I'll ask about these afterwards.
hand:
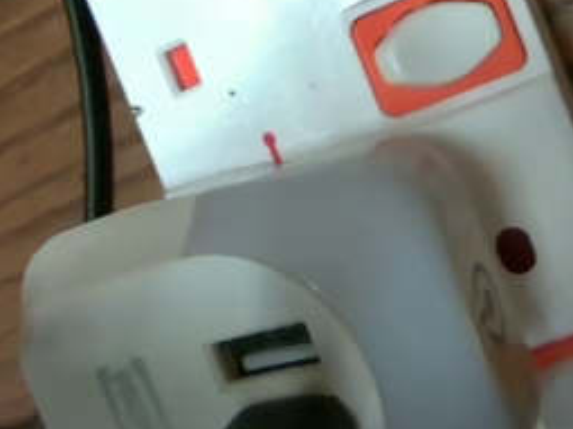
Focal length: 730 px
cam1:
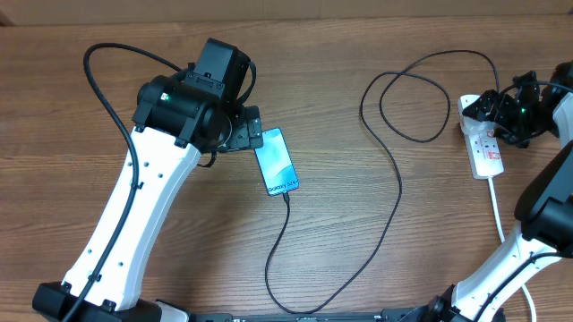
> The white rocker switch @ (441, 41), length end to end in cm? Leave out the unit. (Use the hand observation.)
1.6
